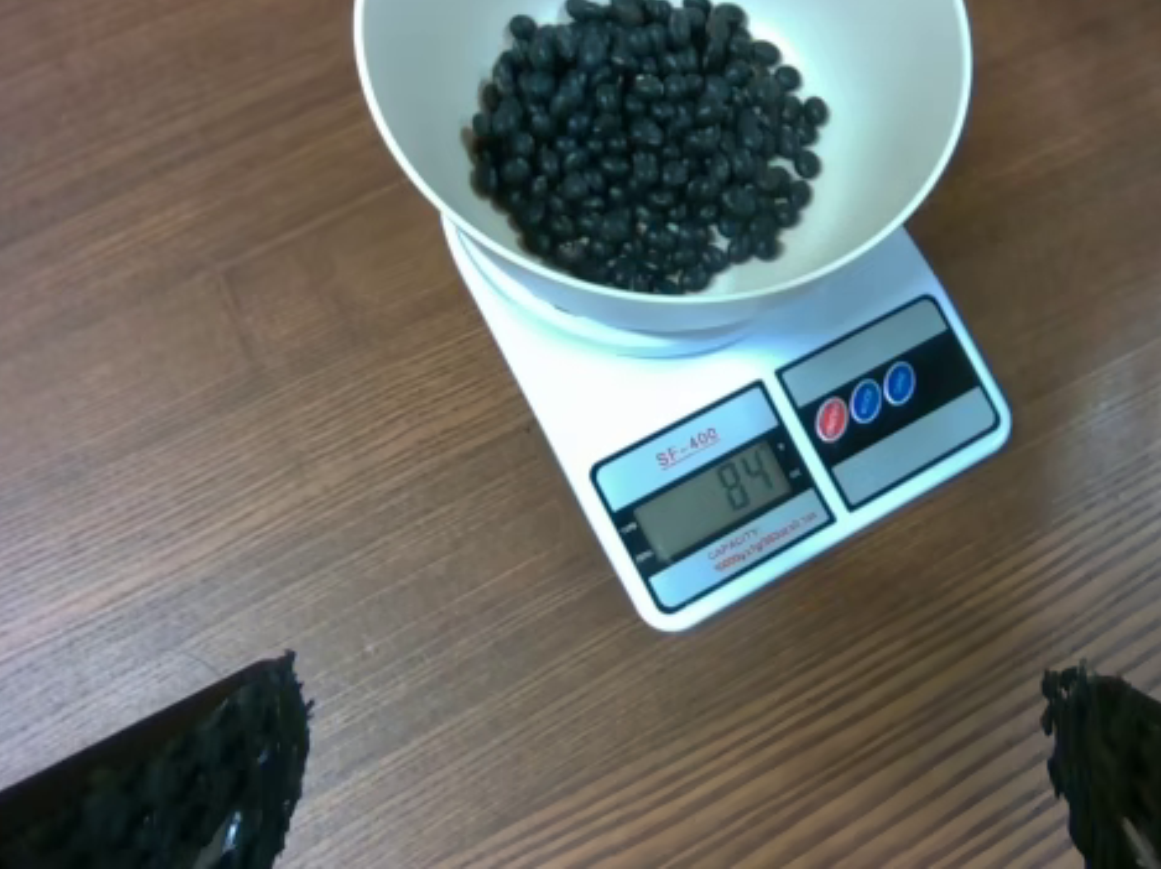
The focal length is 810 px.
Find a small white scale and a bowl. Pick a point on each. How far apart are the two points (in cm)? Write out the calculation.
Small white scale: at (741, 446), depth ≈ 27.5 cm
Bowl: at (875, 35), depth ≈ 26.3 cm
Offset in the image plane ≈ 14.2 cm
Depth offset = 27.5 - 26.3 = 1.2 cm
Straight-line distance = sqrt(offset in the image plane^2 + depth offset^2) = sqrt(14.2^2 + 1.2^2) = 14.3 cm
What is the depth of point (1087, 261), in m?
0.330
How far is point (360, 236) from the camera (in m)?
0.301
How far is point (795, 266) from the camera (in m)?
0.265
